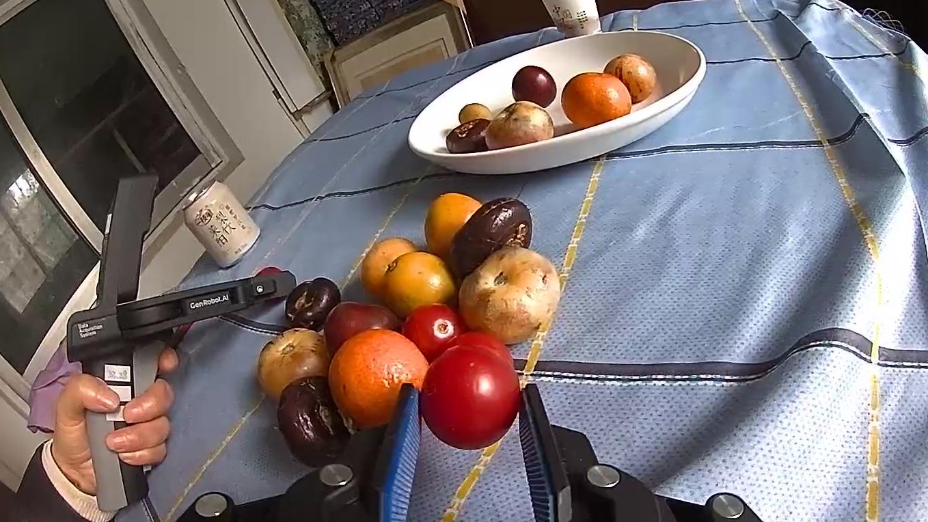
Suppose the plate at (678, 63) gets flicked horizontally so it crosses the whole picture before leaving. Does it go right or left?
left

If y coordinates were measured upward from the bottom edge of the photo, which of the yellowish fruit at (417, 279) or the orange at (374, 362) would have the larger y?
the yellowish fruit

